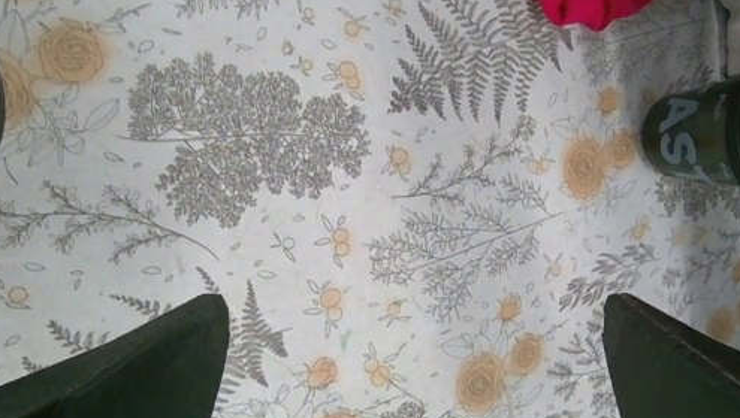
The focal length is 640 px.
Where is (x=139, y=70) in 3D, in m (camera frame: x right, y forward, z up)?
(-0.113, 0.329, 0.068)

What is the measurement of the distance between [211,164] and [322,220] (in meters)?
0.069

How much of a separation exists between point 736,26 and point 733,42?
14mm

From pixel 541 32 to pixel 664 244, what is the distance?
20.5 centimetres

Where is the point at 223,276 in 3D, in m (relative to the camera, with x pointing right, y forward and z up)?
(-0.077, 0.351, -0.037)

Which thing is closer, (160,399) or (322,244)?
(160,399)

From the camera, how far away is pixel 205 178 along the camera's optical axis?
0.345m

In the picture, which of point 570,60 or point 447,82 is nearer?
point 447,82

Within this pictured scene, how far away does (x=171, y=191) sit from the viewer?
338 mm

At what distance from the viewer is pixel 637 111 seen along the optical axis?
1.583ft

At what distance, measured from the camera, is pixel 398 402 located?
0.403 m

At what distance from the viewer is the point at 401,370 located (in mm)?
402

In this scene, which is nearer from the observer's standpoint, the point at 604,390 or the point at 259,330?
the point at 259,330

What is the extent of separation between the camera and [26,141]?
1.016 ft

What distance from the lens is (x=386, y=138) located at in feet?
1.280

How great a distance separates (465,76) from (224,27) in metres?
0.153

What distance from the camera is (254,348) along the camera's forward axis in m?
0.361

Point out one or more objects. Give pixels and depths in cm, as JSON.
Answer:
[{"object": "cup", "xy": [736, 130], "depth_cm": 39.4}]
